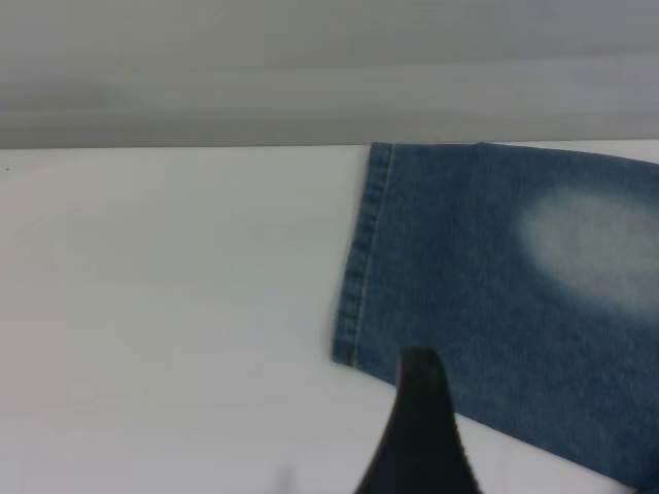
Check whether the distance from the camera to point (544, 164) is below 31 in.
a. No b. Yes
b.
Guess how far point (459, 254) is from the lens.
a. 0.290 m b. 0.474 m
b.
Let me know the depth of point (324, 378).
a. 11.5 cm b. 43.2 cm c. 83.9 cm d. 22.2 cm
b.
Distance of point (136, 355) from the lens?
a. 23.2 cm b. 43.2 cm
b.
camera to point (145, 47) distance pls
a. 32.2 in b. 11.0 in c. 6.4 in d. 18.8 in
d.
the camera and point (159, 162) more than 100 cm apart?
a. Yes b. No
b.
